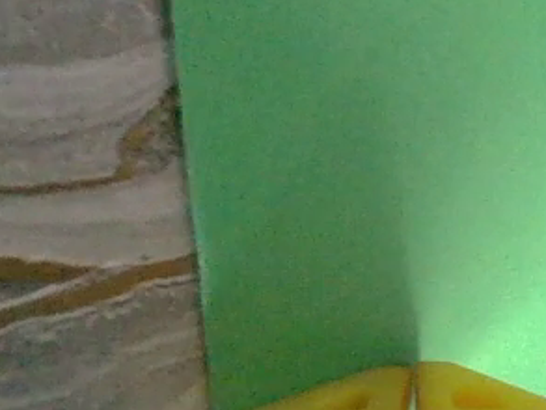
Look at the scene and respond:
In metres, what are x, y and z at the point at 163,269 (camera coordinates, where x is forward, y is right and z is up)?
(0.065, -0.009, -0.005)

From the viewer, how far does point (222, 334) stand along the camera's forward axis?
7.2 centimetres

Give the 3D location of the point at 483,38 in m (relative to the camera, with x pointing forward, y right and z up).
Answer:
(0.070, 0.021, 0.017)

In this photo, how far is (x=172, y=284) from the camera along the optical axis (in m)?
0.066

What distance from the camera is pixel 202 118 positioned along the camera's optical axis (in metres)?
0.059

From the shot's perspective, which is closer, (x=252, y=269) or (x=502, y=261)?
(x=252, y=269)

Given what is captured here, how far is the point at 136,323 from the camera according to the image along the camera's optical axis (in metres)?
0.066

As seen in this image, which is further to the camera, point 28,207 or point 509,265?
point 509,265

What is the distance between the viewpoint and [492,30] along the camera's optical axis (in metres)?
0.070

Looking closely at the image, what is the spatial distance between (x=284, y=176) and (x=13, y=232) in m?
0.022

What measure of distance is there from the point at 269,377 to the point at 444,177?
28 millimetres

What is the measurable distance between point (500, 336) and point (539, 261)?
12mm

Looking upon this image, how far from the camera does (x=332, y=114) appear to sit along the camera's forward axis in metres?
0.066

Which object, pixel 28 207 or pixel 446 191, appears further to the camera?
pixel 446 191

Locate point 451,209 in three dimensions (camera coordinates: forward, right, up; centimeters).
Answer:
(8.2, 2.0, -0.1)

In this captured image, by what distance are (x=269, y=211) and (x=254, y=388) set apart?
0.021 m

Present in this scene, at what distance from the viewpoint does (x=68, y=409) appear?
6.8 cm

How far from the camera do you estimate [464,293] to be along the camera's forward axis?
9.1 cm

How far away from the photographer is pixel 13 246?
57 mm

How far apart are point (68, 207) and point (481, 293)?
57mm
